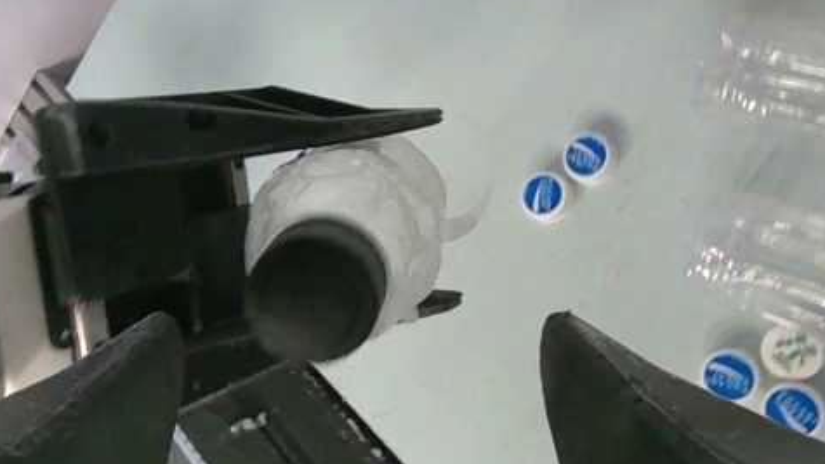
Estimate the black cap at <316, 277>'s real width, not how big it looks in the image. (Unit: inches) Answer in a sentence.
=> The black cap at <316, 277> has a width of 1.2 in.
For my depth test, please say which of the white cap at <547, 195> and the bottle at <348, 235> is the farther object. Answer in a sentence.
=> Of the white cap at <547, 195> and the bottle at <348, 235>, the one with the larger depth is the white cap.
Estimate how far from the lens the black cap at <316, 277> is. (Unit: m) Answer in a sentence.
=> The black cap at <316, 277> lies at roughly 0.162 m from the camera.
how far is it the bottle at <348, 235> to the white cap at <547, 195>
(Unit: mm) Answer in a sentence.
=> In the real scene, the bottle at <348, 235> and the white cap at <547, 195> are separated by 322 mm, point to point.
